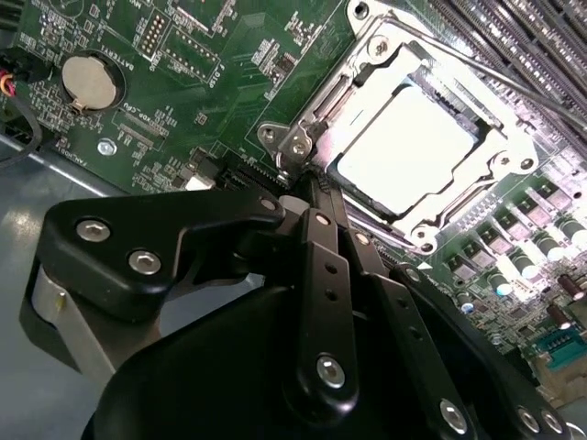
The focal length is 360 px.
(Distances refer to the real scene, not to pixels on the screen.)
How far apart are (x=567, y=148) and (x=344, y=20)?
0.351ft

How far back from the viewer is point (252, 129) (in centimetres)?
15.0

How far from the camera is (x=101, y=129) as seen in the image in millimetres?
152

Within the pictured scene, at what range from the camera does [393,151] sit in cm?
14.4

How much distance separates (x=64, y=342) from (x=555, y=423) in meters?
0.109

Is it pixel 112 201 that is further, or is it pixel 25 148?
pixel 25 148

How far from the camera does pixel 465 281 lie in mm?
190

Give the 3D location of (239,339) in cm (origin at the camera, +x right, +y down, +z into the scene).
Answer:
(-1.0, 2.4, 7.2)

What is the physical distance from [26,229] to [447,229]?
0.650ft

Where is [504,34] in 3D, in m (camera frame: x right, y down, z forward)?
(0.074, -0.064, 0.126)

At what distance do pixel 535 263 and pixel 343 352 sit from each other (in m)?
0.156

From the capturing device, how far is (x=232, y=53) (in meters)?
0.134

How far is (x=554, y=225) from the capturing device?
0.171m

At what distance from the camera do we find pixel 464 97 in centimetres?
13.7

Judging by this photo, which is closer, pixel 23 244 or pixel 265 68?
pixel 265 68

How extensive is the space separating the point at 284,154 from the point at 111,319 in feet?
0.321

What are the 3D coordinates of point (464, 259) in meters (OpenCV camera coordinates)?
(0.085, 0.021, 0.179)

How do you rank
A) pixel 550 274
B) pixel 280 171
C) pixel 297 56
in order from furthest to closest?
1. pixel 550 274
2. pixel 280 171
3. pixel 297 56

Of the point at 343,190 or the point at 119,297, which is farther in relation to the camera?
the point at 343,190

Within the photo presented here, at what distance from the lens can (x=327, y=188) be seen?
14.6cm

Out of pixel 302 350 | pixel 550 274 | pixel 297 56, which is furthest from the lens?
pixel 550 274

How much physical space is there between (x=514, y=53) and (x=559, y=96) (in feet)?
0.089

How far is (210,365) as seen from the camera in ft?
0.211
